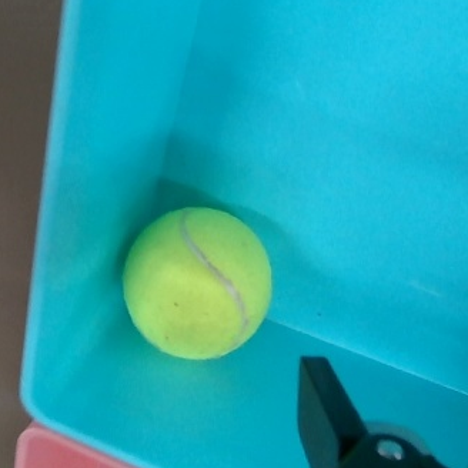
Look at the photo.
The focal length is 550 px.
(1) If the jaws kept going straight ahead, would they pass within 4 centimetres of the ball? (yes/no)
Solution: yes
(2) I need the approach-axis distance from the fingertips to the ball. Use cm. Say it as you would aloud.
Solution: six centimetres
